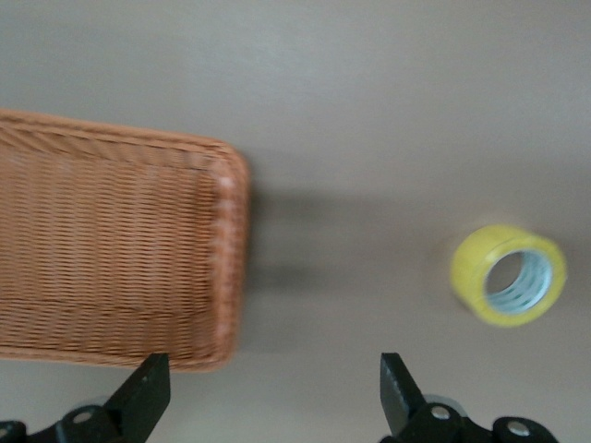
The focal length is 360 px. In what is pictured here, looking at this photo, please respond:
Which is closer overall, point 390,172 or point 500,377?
point 390,172

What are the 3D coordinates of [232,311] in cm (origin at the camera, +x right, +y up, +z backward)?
(-6.7, -8.8, -36.5)

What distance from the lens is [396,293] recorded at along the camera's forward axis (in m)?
0.44

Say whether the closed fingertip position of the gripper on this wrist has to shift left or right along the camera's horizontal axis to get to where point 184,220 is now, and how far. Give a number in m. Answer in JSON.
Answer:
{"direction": "left", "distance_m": 0.113}

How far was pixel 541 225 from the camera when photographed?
426mm

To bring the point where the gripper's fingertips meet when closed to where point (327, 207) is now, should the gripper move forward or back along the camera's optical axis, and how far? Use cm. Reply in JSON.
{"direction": "forward", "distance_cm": 23.6}

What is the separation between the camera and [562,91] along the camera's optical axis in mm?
383

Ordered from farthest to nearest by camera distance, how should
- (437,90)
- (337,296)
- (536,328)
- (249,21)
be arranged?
(536,328), (337,296), (437,90), (249,21)

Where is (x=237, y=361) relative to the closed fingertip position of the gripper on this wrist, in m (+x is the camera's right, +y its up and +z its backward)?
(-0.065, -0.107, -0.280)

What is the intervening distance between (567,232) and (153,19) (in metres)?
0.52

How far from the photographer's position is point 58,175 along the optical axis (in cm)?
36.7

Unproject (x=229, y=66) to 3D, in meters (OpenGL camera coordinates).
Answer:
(-0.069, 0.158, -0.355)

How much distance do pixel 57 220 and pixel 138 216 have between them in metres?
0.09

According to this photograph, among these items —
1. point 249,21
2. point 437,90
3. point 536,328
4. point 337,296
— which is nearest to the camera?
point 249,21

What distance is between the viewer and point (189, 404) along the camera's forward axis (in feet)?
1.50

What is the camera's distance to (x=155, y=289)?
0.41 metres

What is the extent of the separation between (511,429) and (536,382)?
19.87 inches

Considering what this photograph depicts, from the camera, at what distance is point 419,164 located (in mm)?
395

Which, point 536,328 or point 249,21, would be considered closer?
point 249,21

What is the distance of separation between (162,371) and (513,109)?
419mm

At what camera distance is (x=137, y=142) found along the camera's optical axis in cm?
31.5

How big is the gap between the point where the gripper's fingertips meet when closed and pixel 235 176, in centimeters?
20.0

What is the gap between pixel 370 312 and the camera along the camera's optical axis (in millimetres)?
440

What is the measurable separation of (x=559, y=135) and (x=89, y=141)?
1.595ft

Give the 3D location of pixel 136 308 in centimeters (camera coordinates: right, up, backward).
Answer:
(-18.8, -9.6, -41.3)

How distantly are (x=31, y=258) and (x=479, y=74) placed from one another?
52.1cm

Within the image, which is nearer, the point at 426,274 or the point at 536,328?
the point at 426,274
